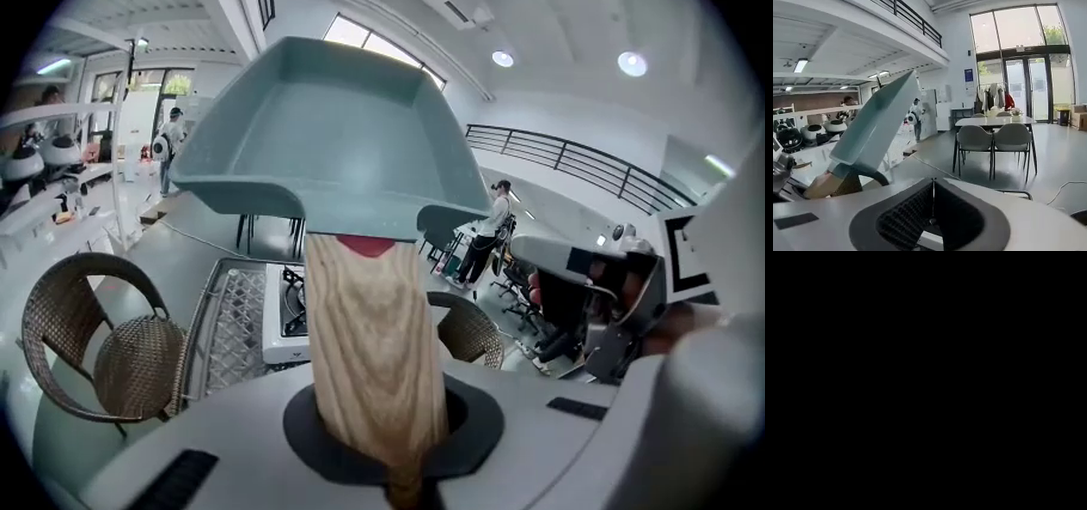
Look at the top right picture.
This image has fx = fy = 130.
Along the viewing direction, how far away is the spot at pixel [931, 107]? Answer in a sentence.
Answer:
In this image, the depth of the spot at pixel [931, 107] is roughly 493.1 cm.
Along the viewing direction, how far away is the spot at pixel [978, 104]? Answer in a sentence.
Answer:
In this image, the depth of the spot at pixel [978, 104] is roughly 435.4 cm.
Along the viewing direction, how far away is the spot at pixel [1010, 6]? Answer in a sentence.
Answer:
In this image, the depth of the spot at pixel [1010, 6] is roughly 324.6 cm.
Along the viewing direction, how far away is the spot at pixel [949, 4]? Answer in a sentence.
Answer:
In this image, the depth of the spot at pixel [949, 4] is roughly 380.5 cm.
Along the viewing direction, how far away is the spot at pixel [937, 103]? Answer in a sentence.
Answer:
In this image, the depth of the spot at pixel [937, 103] is roughly 487.8 cm.
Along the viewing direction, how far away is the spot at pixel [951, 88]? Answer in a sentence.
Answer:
In this image, the depth of the spot at pixel [951, 88] is roughly 484.1 cm.
